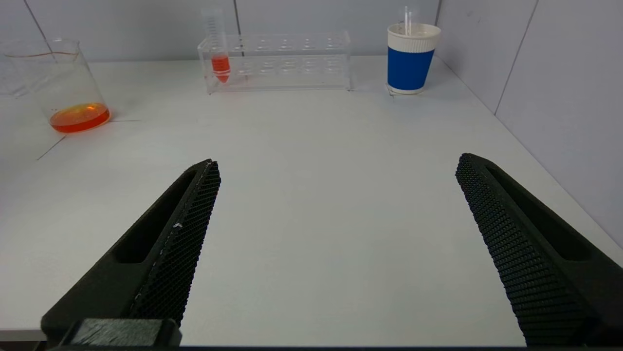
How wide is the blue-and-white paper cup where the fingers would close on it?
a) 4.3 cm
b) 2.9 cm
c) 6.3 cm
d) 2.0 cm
c)
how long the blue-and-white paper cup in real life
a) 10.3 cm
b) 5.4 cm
a)
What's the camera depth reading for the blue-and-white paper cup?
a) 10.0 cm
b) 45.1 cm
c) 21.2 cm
b)
